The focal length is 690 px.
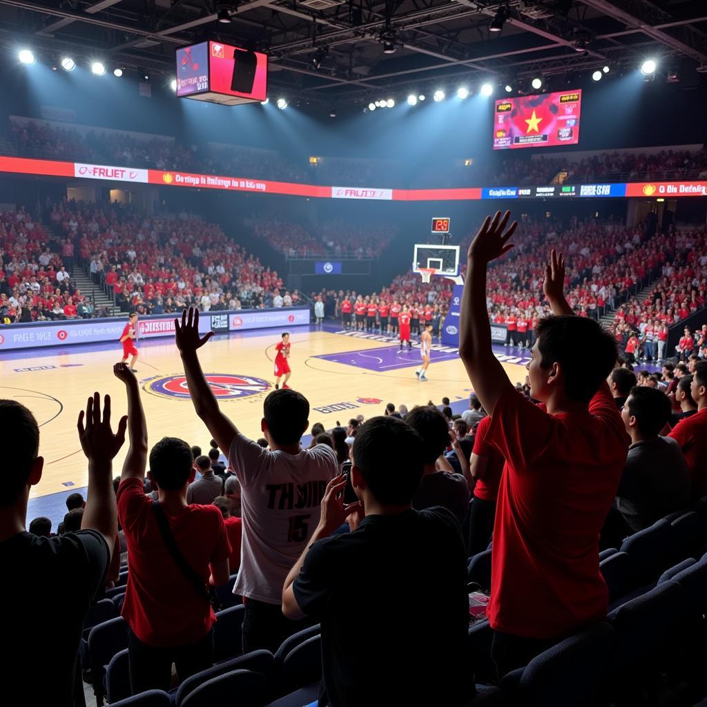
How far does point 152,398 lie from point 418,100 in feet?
80.3

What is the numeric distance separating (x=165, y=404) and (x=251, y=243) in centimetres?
2036

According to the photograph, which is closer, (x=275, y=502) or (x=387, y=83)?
(x=275, y=502)

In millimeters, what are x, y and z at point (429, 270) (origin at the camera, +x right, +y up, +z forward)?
(3092, 3344, 27844)

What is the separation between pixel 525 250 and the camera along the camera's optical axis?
33.3 m

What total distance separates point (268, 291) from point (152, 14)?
13113 millimetres

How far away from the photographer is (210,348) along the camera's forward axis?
80.2ft

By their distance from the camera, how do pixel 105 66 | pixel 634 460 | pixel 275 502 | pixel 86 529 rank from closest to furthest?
pixel 86 529
pixel 275 502
pixel 634 460
pixel 105 66

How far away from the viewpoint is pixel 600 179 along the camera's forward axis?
29.6m

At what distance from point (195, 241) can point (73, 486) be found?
895 inches

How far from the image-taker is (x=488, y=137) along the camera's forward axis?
35.2 metres

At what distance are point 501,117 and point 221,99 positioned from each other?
1556 centimetres

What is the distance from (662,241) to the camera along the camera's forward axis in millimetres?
28984

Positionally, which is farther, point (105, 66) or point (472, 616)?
point (105, 66)

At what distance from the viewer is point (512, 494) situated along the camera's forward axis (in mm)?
2471

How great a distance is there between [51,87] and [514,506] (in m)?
32.0

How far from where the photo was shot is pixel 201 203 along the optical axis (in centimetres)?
3534

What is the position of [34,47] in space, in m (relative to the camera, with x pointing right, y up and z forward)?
(-11.05, 10.60, 23.78)

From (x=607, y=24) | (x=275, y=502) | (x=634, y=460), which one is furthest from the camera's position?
(x=607, y=24)

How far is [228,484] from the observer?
683 centimetres

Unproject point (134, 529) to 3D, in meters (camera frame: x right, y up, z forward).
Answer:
(-1.06, -0.85, 3.33)

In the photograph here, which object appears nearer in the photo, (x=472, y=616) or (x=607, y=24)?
(x=472, y=616)

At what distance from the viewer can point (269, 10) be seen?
24.3 metres
